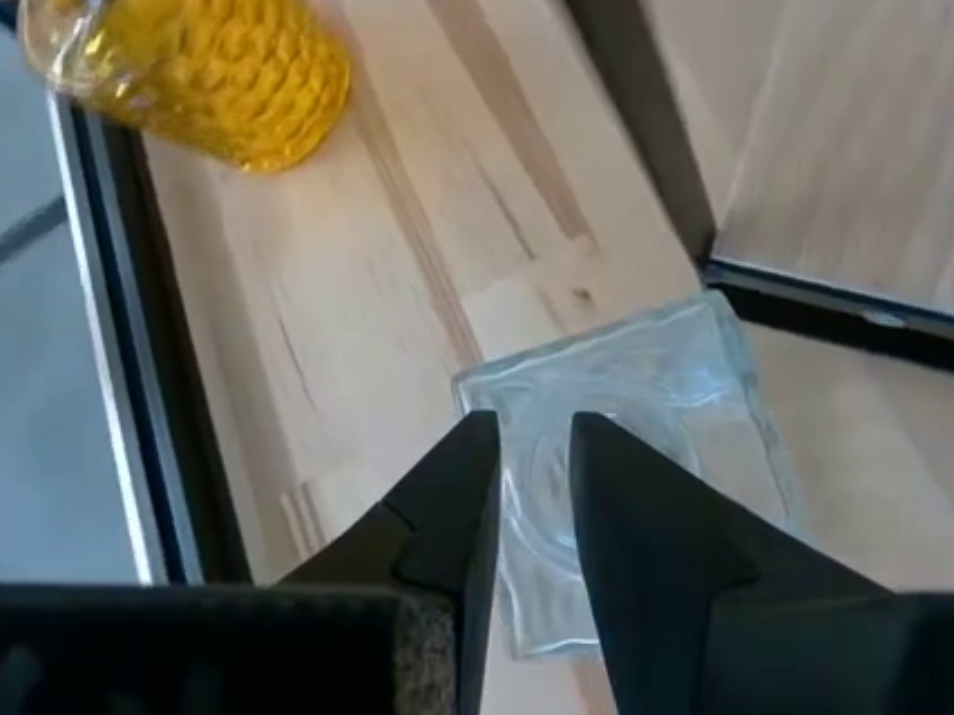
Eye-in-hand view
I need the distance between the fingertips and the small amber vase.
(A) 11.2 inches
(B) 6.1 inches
(B) 6.1 inches
